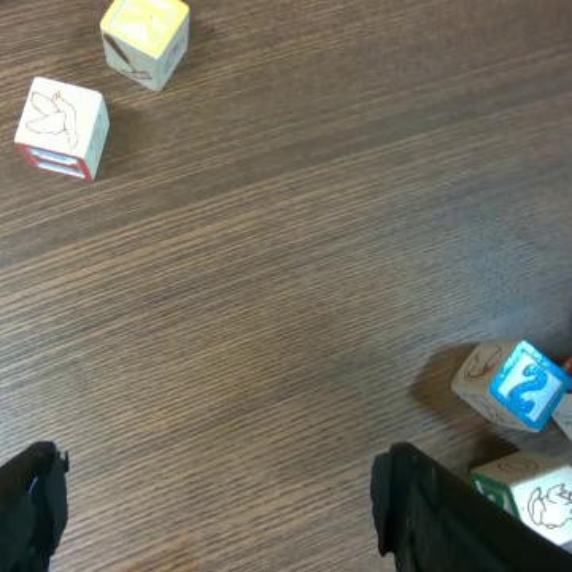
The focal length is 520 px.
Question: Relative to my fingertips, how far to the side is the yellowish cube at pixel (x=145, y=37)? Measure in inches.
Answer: That's 1.4 inches left.

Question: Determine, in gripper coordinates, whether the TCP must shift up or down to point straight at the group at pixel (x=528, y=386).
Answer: Go down.

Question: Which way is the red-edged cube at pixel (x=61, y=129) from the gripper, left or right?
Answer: Left.

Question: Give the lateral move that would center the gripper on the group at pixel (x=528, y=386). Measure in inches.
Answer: Estimate: 5.0 inches right.

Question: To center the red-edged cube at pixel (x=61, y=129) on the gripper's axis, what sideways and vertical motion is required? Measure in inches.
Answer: Shift 2.7 inches left and 1.5 inches up.

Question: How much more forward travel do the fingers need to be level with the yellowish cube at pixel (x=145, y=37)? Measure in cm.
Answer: 17.6 centimetres ahead.

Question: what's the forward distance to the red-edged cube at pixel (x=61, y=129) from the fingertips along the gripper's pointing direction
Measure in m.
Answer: 0.148 metres in the pointing direction.

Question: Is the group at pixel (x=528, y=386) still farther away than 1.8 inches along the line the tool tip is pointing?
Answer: yes

